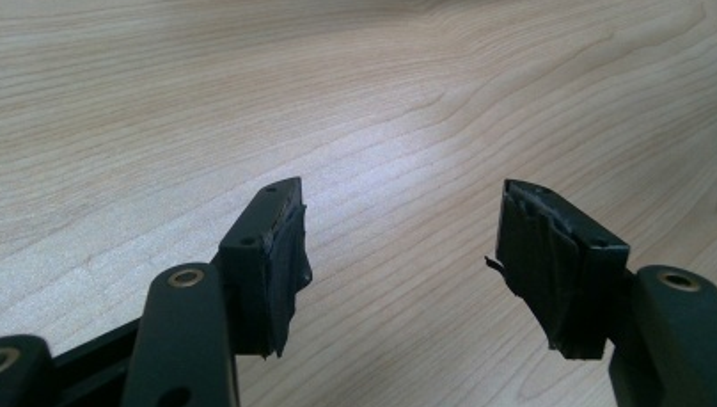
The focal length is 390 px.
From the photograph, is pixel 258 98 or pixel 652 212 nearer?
pixel 258 98

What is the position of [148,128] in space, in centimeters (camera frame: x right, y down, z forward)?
(-7.6, -2.7, 13.8)

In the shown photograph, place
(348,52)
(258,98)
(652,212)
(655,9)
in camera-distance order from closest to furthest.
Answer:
(258,98)
(348,52)
(652,212)
(655,9)

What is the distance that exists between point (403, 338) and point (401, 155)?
76mm

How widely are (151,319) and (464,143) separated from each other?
0.509ft

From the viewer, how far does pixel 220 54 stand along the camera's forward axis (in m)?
0.16

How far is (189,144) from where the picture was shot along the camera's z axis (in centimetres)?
14.1

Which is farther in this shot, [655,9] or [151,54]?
[655,9]

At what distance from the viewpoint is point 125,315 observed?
0.12m

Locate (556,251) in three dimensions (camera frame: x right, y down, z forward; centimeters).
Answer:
(4.1, 1.0, 7.9)

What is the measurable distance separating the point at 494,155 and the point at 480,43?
0.228 ft

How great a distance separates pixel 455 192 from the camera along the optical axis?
0.562 feet

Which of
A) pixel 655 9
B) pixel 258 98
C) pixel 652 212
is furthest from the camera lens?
pixel 655 9

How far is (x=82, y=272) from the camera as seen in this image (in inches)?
4.63

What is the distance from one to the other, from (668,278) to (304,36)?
0.527 ft

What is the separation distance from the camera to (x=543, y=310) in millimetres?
83

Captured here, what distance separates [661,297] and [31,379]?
0.306ft

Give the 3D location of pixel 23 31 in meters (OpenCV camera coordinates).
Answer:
(-0.118, -0.061, 0.136)

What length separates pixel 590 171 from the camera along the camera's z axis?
0.20 meters

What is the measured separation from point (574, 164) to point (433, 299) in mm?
115

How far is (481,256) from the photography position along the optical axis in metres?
0.17

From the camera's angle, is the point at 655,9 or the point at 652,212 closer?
the point at 652,212

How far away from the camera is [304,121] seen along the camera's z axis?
15.9 cm
